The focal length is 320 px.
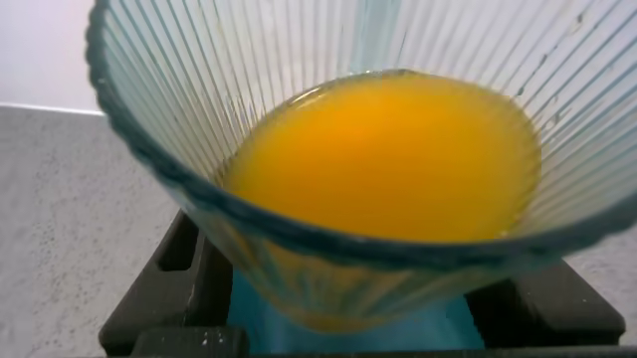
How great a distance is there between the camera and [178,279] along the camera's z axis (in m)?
0.077

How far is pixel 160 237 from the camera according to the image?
0.358m

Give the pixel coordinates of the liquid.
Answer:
[384, 160]

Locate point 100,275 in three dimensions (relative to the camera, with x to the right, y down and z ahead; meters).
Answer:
(-0.226, 0.104, 0.338)

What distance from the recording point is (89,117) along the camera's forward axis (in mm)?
491

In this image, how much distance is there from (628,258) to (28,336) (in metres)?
0.574

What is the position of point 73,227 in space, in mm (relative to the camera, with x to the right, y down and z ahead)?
(-284, 59, 378)

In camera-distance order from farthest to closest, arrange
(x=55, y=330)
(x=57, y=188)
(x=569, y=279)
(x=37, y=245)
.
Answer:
(x=57, y=188)
(x=37, y=245)
(x=55, y=330)
(x=569, y=279)

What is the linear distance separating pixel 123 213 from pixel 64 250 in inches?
2.82

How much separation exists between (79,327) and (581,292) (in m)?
0.391

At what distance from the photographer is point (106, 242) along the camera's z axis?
0.362m

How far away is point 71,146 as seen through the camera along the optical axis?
1.501ft

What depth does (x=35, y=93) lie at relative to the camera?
19.27 inches

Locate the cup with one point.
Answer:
(179,89)

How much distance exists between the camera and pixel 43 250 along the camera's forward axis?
1.191 ft

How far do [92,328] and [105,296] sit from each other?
3.0cm

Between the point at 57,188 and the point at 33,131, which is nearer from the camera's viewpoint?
the point at 57,188

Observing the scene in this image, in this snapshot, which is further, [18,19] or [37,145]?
[37,145]

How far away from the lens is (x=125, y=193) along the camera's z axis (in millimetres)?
399
